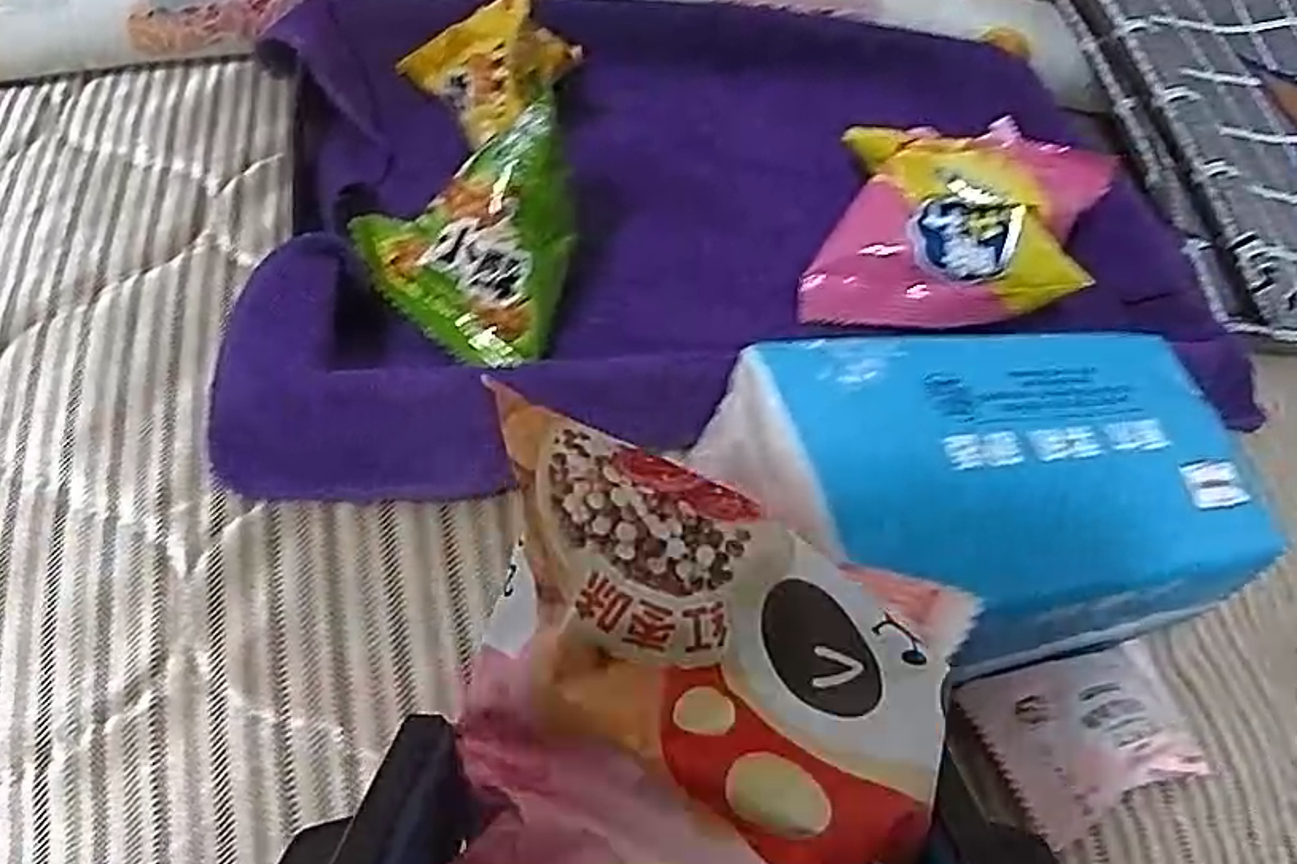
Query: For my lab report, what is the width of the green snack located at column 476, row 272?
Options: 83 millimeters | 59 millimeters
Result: 59 millimeters
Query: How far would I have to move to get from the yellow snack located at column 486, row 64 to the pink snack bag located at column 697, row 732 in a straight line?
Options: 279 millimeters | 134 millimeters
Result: 279 millimeters
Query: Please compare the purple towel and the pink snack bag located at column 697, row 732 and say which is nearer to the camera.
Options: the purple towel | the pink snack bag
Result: the pink snack bag
